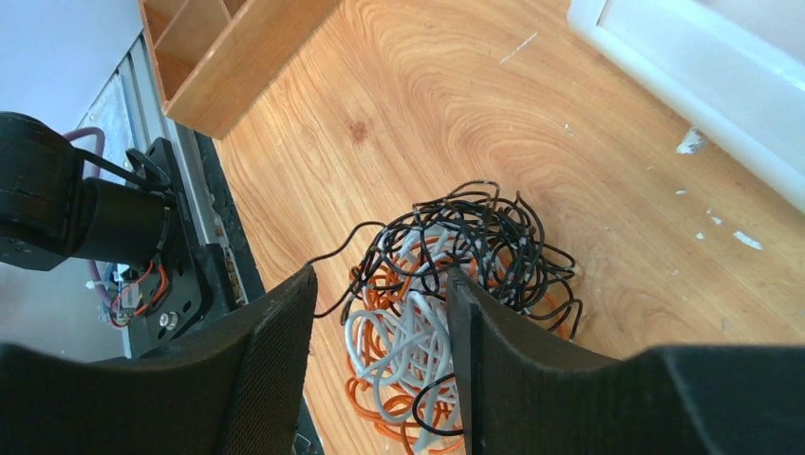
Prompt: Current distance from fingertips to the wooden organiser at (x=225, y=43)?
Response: approx 0.234 metres

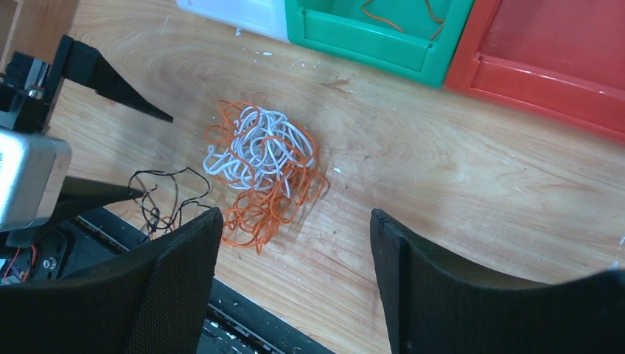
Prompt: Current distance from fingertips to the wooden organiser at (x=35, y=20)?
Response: approx 0.416 metres

